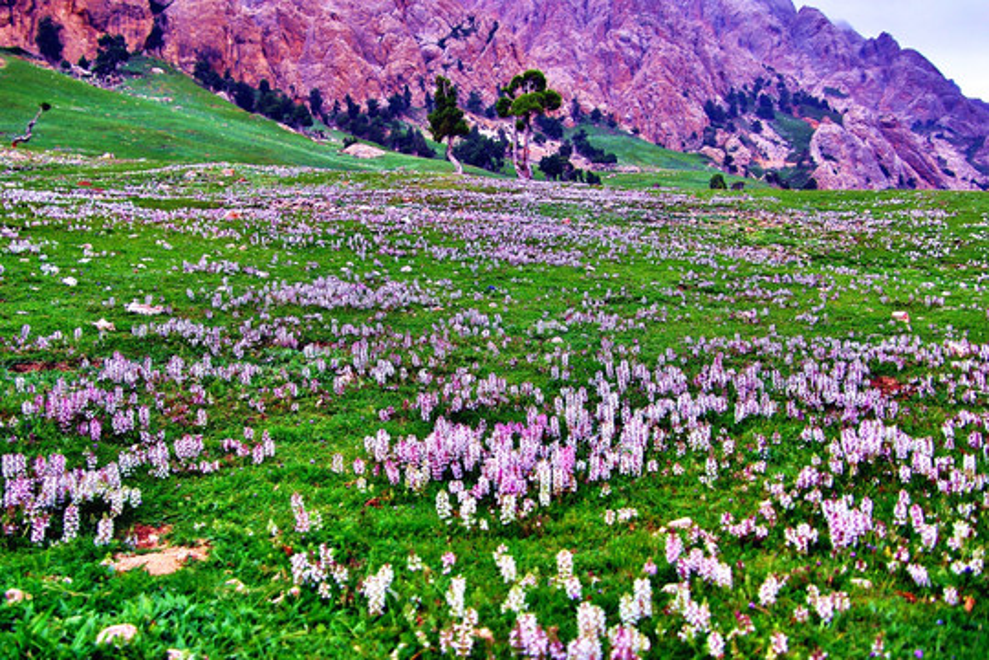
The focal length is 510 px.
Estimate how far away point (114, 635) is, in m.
4.109
